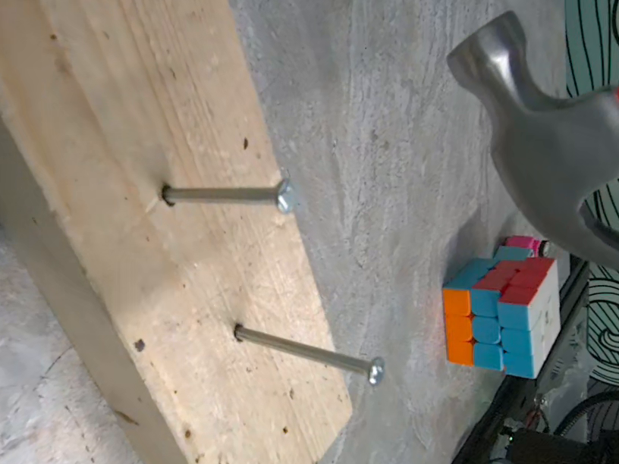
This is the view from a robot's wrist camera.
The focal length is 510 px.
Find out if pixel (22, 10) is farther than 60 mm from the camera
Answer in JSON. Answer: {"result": true}
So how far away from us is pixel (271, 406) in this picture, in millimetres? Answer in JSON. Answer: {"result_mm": 172}
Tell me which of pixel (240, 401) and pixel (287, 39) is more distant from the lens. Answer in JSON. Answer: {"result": "pixel (287, 39)"}
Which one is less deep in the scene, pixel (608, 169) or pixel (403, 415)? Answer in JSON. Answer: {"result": "pixel (608, 169)"}
